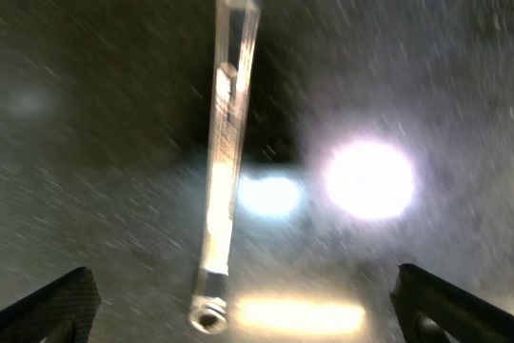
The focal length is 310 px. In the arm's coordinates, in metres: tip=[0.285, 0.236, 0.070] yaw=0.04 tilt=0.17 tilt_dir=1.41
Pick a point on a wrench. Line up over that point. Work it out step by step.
Wrench: pixel (223, 171)
Going straight down, the gripper lands at: (241, 206)
Gap right in the picture ≈ -0.009 m
Gap up in the picture ≈ 0.018 m
Picture right, in the arm's axes = (cos(yaw), sin(yaw)) = (cos(0.04), sin(0.04)) = (0.999, 0.040)
Picture up, in the arm's axes = (-sin(yaw), cos(yaw)) = (-0.040, 0.999)
Move = gap right × picture right + gap up × picture up = -0.009 × (0.999, 0.040) + 0.018 × (-0.040, 0.999) = (-0.010, 0.018) m
Target = tip + move = (0.285, 0.236) + (-0.010, 0.018) = (0.275, 0.254) m
Distance to move = √((-0.010)² + 0.018²) = 0.021 m
Already lined up (within 0.02 m)? 0.021 ≥ 0.02, so no
